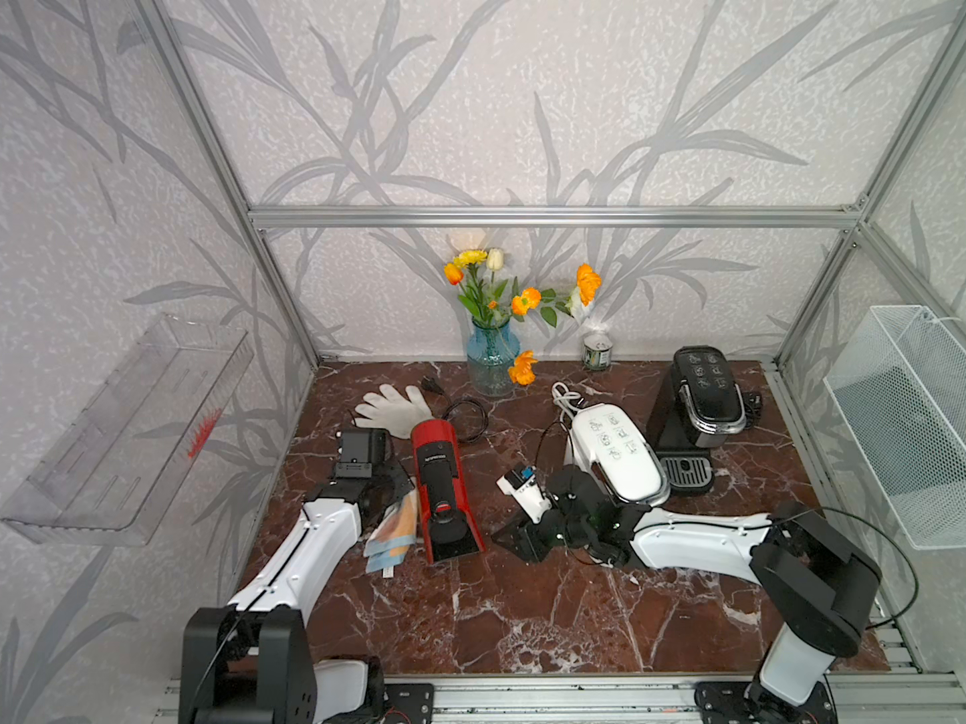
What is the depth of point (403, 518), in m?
0.791
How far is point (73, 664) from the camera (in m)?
0.622
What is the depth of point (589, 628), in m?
0.834
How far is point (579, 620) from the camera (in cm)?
84.2
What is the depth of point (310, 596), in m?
0.491
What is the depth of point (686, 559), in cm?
58.7
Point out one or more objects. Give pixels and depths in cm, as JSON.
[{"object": "black coffee machine", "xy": [694, 406], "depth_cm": 84.4}, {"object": "blue glass vase with flowers", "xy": [495, 363], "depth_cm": 107.8}, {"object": "white power cable", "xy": [564, 397], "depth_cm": 111.2}, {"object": "small green can", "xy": [597, 349], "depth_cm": 118.0}]
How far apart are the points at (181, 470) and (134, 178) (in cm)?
43.5
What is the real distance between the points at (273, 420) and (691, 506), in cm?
91.8
